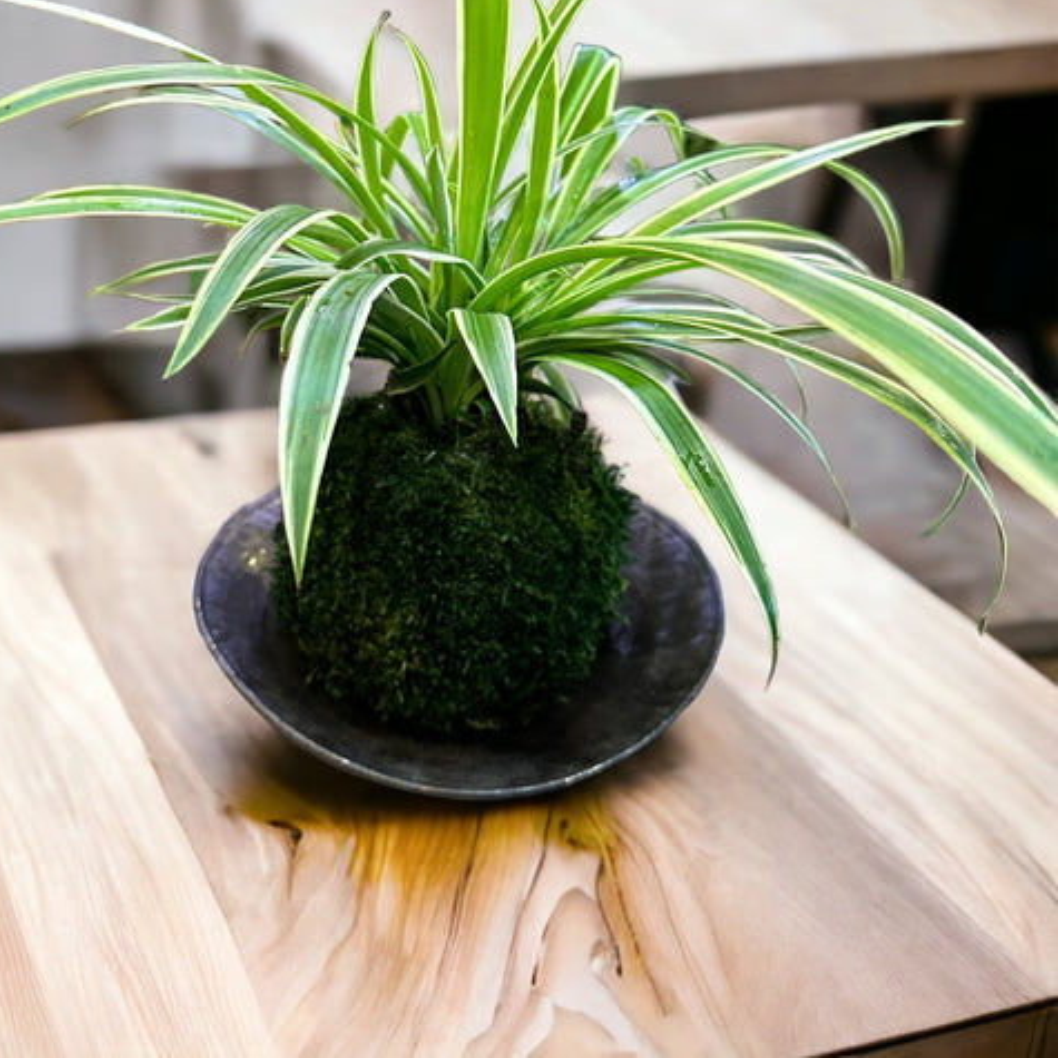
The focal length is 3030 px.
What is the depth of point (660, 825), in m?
0.957
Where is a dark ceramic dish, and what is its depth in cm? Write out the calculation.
Position in the image: (488, 760)
Edges: (221, 667), (707, 676)
Size in pixels = sqrt((707 - 221)^2 + (676 - 667)^2) = 486 px
Actual size: about 15.6 cm
Distance from the camera = focal length * actual size / size in pixels = 3030 * 15.6 / 486 = 97.3 cm
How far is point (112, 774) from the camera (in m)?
0.964
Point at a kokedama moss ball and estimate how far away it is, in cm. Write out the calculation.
Position in the image: (457, 564)
Edges: (310, 667), (604, 462)
Size in pixels = sqrt((604 - 310)^2 + (667 - 462)^2) = 358 px
Actual size: about 11.2 cm
Distance from the camera = focal length * actual size / size in pixels = 3030 * 11.2 / 358 = 94.8 cm
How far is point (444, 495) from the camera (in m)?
0.939
